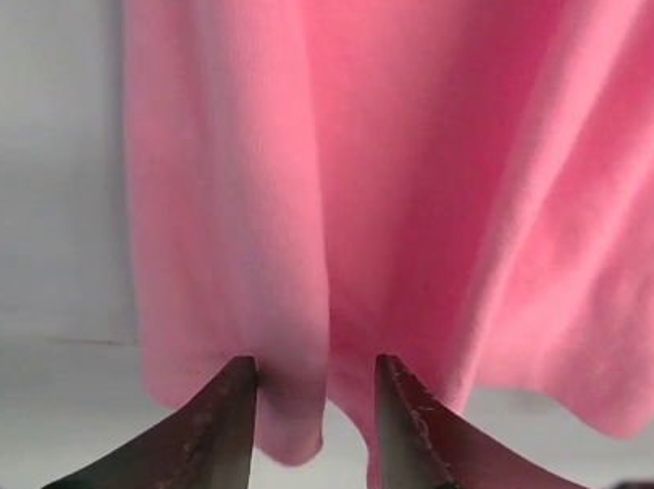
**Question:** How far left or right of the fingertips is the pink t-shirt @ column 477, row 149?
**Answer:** 3.6 cm right, more or less.

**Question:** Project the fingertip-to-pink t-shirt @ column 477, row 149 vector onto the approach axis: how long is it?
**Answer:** Roughly 3.1 cm ahead of the tips.

